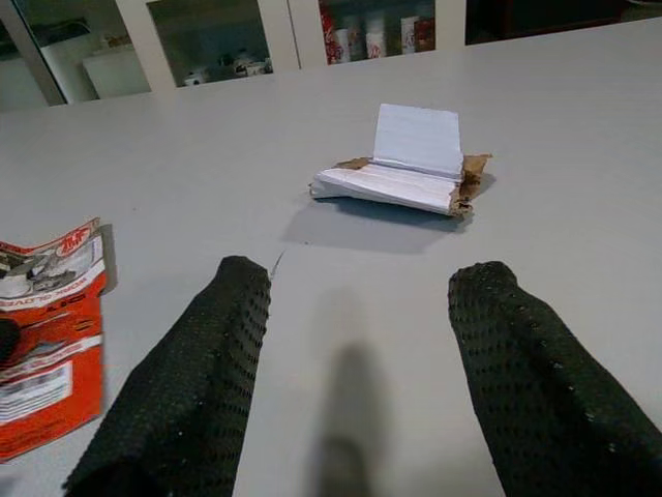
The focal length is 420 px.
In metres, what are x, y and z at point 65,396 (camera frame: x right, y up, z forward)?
(-0.111, -0.064, 0.176)

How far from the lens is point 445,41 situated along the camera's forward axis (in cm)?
85.1

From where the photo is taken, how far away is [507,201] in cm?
25.1

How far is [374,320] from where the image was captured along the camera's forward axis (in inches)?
7.34

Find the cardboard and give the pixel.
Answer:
(403, 171)

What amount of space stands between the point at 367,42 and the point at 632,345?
34.23 inches

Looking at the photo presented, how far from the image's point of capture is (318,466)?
135mm

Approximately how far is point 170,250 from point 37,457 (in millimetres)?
130

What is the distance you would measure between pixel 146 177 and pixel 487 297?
340 mm

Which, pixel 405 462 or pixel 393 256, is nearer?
pixel 405 462

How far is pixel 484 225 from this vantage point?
236 millimetres

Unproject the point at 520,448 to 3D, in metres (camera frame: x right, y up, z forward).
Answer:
(0.032, -0.034, 0.070)

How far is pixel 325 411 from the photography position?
0.15 meters

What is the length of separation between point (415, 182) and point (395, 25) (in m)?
0.77

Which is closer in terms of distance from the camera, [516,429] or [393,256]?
[516,429]

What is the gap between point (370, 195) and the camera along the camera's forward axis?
0.24 metres

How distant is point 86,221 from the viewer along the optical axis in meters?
0.31
